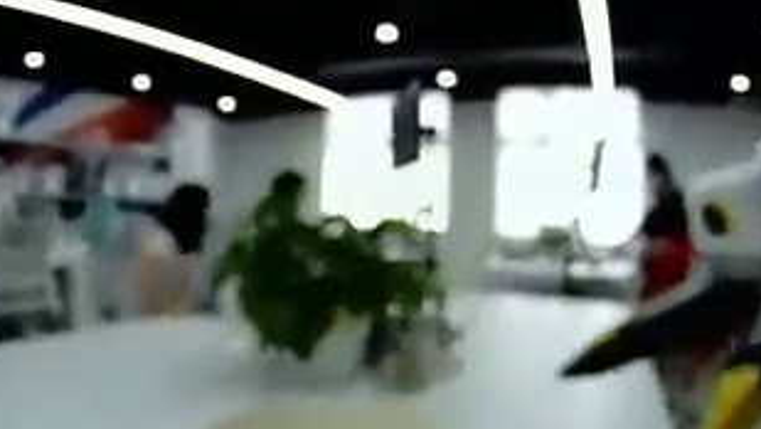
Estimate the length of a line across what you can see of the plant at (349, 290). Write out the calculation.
Actual size: about 31.6 cm
Opposite edges: (235, 239), (413, 320)
Size in the image = sqrt((413 - 235)^2 + (320 - 239)^2) = 196 px
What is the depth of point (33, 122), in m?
4.914
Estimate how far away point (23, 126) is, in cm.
481.9
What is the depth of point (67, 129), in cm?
525.6
